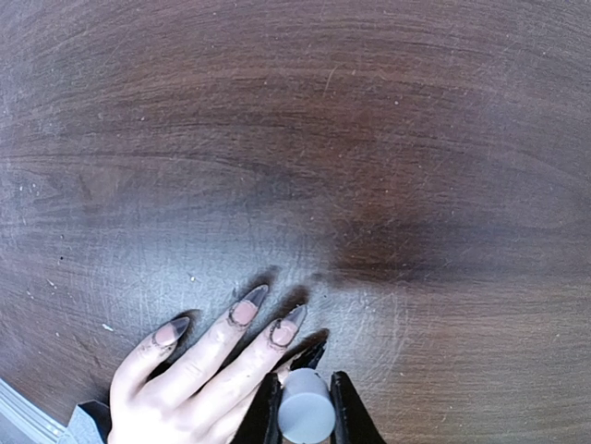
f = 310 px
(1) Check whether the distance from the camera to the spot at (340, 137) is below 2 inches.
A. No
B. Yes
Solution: A.
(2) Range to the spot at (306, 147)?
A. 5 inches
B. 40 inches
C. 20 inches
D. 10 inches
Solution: A.
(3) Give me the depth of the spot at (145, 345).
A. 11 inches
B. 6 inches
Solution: B.
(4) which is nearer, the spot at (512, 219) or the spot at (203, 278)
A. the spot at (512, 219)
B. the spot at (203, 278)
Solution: A.
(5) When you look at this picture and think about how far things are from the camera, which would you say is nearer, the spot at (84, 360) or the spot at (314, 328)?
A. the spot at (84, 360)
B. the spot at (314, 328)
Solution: B.
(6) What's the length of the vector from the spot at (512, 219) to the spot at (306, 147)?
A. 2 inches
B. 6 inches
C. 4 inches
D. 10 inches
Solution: C.
